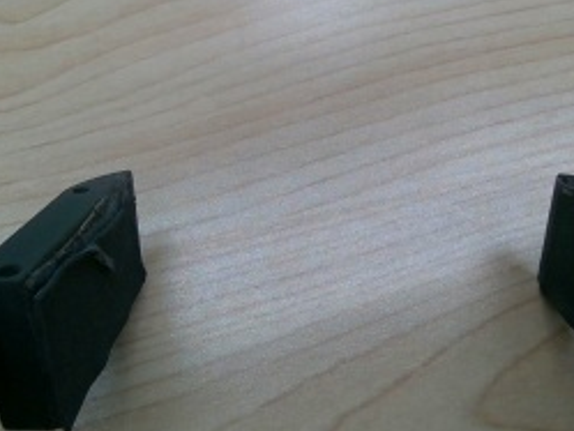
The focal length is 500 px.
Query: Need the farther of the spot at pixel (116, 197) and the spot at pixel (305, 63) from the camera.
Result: the spot at pixel (305, 63)
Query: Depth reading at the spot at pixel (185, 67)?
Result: around 0.12 meters
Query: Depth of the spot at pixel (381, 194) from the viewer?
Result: around 0.11 meters
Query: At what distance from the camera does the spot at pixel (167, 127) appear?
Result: around 0.12 meters
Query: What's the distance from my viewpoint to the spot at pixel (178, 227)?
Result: around 0.11 meters
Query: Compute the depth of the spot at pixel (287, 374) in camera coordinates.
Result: around 0.10 meters
